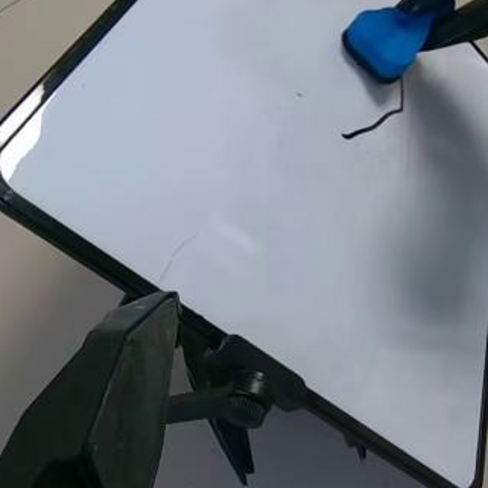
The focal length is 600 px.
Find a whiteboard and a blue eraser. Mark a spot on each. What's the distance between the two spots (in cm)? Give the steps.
Whiteboard: at (189, 148), depth ≈ 20.2 cm
Blue eraser: at (385, 40), depth ≈ 29.2 cm
Difference in the image plane ≈ 10.7 cm
Depth difference = 29.2 - 20.2 = 9.0 cm
Straight-line distance = sqrt(difference in the image plane^2 + depth difference^2) = sqrt(10.7^2 + 9.0^2) = 14.0 cm
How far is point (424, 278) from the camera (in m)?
0.267
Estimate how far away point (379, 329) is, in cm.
23.5
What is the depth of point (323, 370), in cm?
20.9
